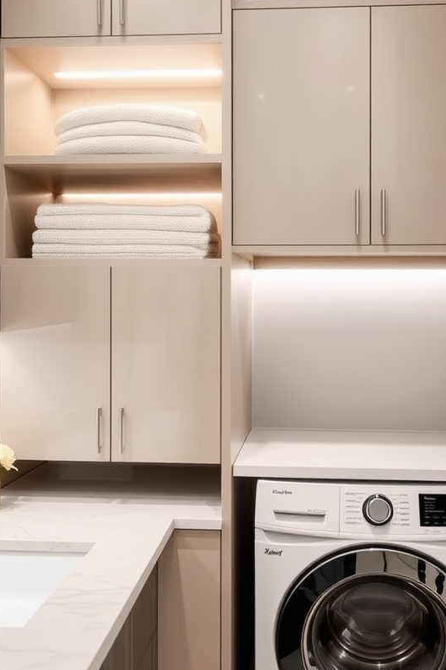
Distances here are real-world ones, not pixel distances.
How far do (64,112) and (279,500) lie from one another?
1.45 meters

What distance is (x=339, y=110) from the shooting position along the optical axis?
2.32m

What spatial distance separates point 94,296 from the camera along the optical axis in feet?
7.52

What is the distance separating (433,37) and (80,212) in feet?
3.62

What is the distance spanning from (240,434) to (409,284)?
83 centimetres

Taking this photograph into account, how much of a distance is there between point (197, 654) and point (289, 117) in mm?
1472

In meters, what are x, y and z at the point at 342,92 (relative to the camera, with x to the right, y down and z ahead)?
(0.34, -0.68, 2.32)

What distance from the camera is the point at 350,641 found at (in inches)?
89.6

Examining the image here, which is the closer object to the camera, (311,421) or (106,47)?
(106,47)

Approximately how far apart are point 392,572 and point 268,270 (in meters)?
1.16

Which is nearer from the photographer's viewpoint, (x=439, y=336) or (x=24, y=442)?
(x=24, y=442)

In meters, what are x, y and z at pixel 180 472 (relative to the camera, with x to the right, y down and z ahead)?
(-0.14, 0.44, 2.72)

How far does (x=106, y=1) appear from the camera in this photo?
7.38 ft

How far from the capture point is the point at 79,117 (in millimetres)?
2298

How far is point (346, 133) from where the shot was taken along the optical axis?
91.5 inches

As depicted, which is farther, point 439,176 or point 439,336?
point 439,336

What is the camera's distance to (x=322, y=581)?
2.19 metres

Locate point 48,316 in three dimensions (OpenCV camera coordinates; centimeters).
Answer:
(-48, -5, 232)

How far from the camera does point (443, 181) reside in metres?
2.31

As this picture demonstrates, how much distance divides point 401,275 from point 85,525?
1385 mm

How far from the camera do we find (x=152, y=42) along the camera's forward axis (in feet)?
7.35
